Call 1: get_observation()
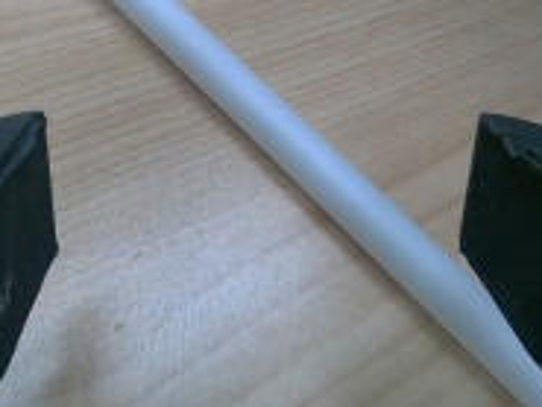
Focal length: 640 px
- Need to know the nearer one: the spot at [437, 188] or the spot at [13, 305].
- The spot at [13, 305].
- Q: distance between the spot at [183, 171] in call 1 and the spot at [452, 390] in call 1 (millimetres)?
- 75 mm.
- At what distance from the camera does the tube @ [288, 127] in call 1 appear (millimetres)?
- 151 mm.
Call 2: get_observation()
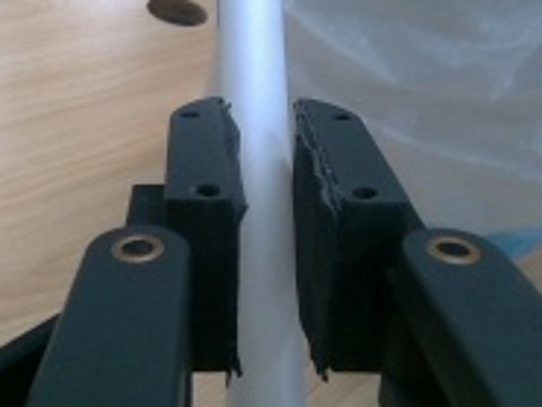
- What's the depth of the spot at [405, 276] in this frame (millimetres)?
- 77 mm.
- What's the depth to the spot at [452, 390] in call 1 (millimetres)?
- 137 mm.
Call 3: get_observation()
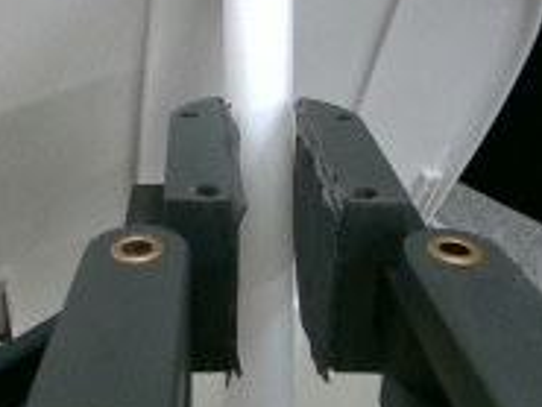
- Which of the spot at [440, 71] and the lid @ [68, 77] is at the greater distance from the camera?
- The spot at [440, 71].
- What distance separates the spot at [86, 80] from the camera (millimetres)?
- 133 mm.
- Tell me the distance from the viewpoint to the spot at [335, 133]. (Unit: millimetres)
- 100 mm.
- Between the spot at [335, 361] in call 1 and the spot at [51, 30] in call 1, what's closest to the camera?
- The spot at [335, 361] in call 1.
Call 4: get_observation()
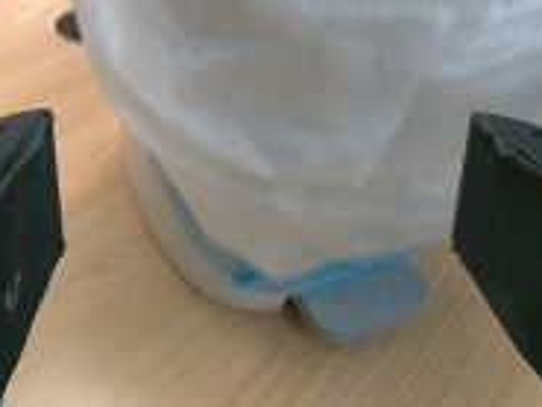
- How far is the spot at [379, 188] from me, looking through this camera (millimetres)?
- 230 mm.
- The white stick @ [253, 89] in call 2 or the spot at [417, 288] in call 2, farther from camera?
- The white stick @ [253, 89] in call 2.
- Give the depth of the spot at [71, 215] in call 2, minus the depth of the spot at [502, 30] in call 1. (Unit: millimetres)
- 123 mm.
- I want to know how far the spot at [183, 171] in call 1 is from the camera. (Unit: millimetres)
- 150 mm.
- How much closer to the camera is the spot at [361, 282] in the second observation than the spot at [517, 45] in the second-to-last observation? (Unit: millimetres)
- 99 mm.
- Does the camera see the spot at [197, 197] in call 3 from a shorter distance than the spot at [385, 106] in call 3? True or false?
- True.
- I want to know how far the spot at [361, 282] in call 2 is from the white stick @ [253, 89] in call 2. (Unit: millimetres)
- 47 mm.
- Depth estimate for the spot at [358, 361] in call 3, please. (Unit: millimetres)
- 91 mm.
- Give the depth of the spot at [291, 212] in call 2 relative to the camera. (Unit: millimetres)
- 108 mm.
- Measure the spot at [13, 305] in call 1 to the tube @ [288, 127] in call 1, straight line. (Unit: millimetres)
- 82 mm.
